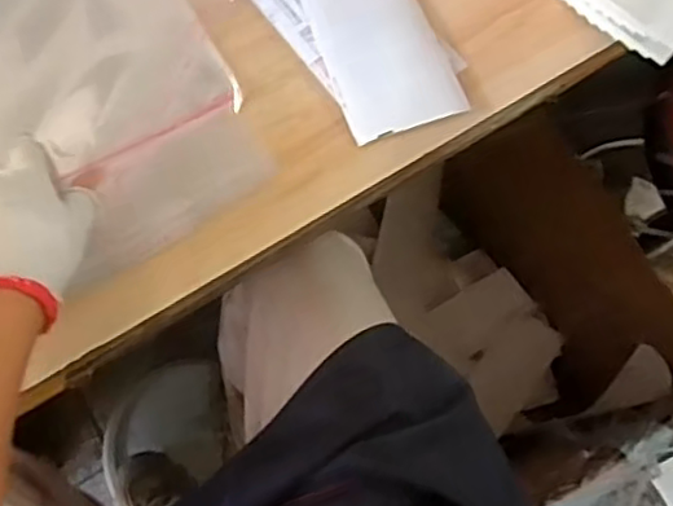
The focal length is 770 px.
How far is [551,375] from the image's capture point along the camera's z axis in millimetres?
1267

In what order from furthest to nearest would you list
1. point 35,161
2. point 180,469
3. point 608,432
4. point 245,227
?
point 180,469
point 608,432
point 245,227
point 35,161

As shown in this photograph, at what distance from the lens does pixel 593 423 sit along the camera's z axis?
3.207ft

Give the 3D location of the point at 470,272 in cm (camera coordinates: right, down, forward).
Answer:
(21.6, 2.7, 129.4)

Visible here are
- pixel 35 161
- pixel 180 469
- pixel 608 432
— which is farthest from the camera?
pixel 180 469

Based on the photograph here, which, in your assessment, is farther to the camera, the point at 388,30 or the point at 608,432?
the point at 608,432

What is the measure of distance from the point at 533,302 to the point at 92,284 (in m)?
0.870

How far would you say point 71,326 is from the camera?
0.508 meters

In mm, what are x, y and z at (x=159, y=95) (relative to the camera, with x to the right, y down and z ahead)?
(-136, -122, 572)

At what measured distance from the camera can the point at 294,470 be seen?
0.582 meters

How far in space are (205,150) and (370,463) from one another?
0.256m

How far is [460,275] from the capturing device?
1.286 metres

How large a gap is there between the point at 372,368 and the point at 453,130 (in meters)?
0.191

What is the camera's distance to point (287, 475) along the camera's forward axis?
0.581 m

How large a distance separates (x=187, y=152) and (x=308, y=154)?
3.55 inches

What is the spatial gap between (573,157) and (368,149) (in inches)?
19.13

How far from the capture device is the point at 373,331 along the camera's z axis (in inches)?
24.52

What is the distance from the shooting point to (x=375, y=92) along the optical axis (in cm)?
58.1

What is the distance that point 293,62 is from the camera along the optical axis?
23.26 inches

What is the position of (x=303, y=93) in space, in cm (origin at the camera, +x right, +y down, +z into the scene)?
(-2.6, -12.4, 58.4)

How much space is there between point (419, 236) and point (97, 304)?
0.838 m
